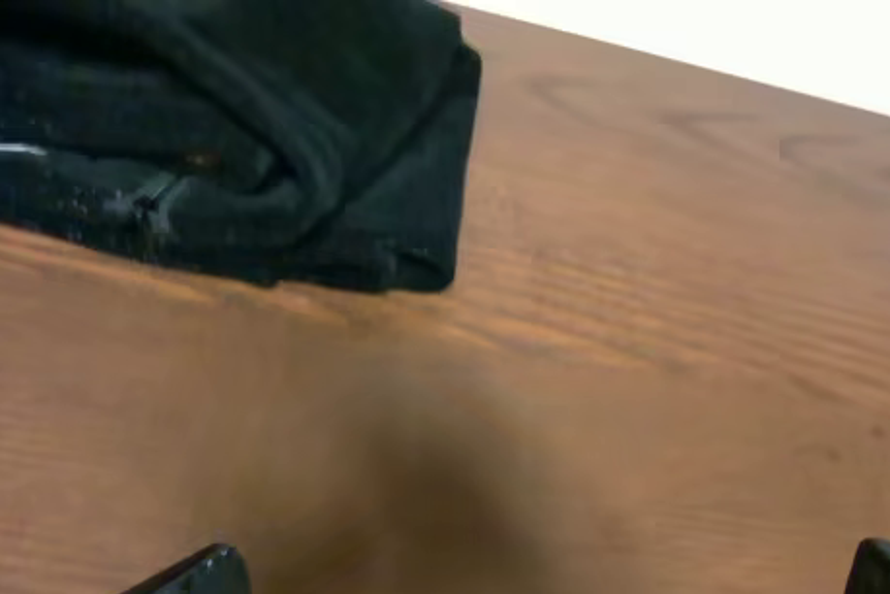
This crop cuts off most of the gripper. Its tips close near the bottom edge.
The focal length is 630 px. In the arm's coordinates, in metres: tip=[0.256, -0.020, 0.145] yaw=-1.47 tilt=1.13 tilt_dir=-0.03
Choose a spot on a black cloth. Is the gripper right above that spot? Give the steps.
Black cloth: pixel (223, 136)
Where the gripper would land: below the image
Offset right in the image ≈ -0.120 m
Offset up in the image ≈ 0.219 m
Image right, in the arm's axes = (cos(yaw), sin(yaw)) = (cos(-1.47), sin(-1.47)) = (0.101, -0.995)
Image up, in the arm's axes = (-sin(yaw), cos(yaw)) = (0.995, 0.101)
Move = offset right × image right + offset up × image up = -0.120 × (0.101, -0.995) + 0.219 × (0.995, 0.101) = (0.206, 0.142) m
New position = tip + move = (0.256, -0.020) + (0.206, 0.142) = (0.462, 0.122) m
Length of the move = √(0.206² + 0.142²) = 0.250 m
Lined up (within 0.02 m)? 0.250 ≥ 0.02, so no
